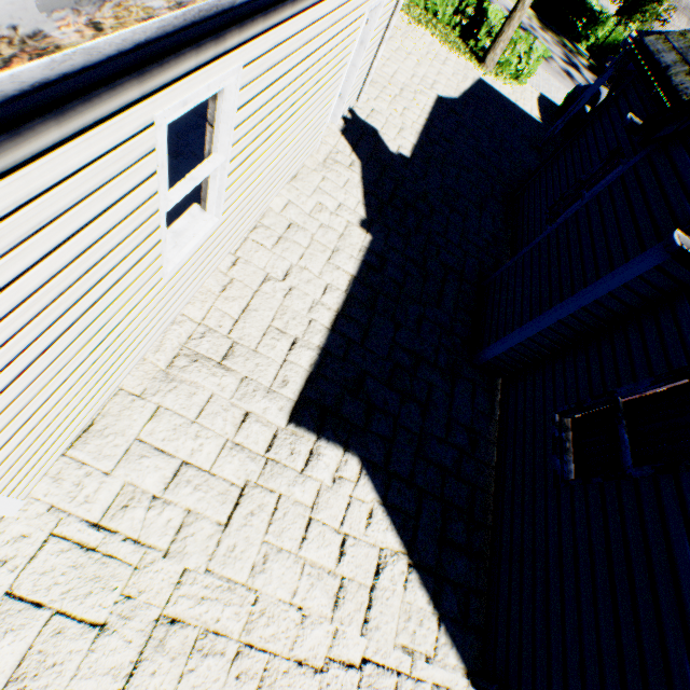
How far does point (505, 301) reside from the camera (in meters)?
5.89

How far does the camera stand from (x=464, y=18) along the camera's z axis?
15.4 metres

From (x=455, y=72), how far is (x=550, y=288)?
11313mm

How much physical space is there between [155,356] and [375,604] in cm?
357

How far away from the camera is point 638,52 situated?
6.82 meters

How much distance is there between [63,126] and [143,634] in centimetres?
362

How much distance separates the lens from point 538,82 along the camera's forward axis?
15.9m

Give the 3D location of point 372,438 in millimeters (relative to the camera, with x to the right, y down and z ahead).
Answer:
(356, 1208, 4469)

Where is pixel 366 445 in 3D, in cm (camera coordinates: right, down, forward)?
(27, 128, 439)

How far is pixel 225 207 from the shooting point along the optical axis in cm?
382

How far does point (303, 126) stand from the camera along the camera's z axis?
511cm

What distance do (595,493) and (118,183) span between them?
4.89 metres

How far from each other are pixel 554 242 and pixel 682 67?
3619 mm

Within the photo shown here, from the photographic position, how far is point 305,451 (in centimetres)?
405

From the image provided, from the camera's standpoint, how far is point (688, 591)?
2.61 meters

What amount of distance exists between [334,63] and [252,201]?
238cm

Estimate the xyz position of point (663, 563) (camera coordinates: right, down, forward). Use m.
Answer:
(2.60, 1.78, 2.82)

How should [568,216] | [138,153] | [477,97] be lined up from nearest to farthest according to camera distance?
[138,153] < [568,216] < [477,97]

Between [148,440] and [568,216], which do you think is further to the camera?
[568,216]

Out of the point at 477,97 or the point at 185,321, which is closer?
the point at 185,321

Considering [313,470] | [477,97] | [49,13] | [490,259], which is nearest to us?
[49,13]

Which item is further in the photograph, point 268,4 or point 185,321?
point 185,321

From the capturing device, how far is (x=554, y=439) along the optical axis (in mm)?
4336
